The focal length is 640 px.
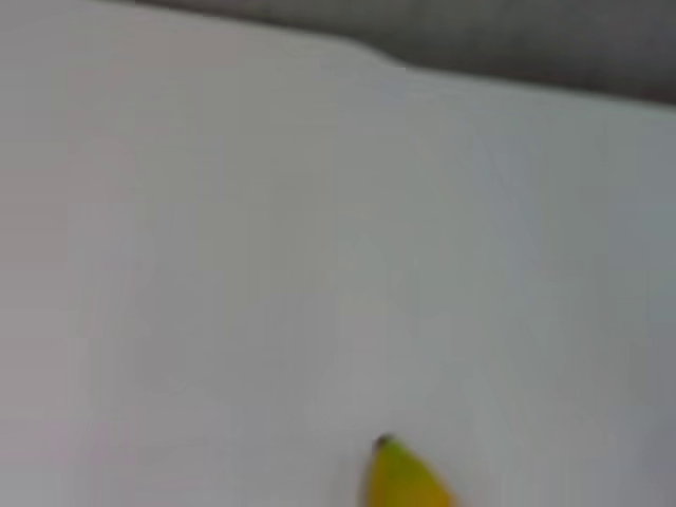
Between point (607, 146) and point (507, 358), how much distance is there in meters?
0.236

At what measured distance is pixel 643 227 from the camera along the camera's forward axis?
44.6 cm

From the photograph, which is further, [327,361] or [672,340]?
[672,340]

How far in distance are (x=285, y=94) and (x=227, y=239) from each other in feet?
0.474

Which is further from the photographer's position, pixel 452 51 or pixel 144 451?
pixel 452 51

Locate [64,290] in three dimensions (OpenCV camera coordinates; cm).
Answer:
(-13.1, 1.7, 31.9)

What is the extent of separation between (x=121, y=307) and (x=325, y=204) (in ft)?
0.450

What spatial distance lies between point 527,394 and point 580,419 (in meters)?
0.029

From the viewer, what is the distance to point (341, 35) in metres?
0.524

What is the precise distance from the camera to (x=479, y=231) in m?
0.407

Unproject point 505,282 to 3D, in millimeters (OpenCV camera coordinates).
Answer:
(104, 16, 384)

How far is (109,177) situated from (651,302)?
33.4 centimetres

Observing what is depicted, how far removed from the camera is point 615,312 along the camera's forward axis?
38.8 cm

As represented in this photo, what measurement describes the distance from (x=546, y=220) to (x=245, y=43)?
0.829 feet

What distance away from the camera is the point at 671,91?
0.571 meters

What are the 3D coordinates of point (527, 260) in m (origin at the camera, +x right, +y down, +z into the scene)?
(0.122, 0.003, 0.400)

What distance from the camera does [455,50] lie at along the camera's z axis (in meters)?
0.537

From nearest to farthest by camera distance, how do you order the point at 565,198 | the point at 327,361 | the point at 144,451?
1. the point at 144,451
2. the point at 327,361
3. the point at 565,198

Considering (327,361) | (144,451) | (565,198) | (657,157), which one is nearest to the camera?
(144,451)

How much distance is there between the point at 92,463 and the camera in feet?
0.887

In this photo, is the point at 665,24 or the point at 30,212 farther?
the point at 665,24

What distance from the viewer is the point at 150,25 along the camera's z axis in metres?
0.472

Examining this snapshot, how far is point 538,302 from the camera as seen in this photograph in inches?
14.96
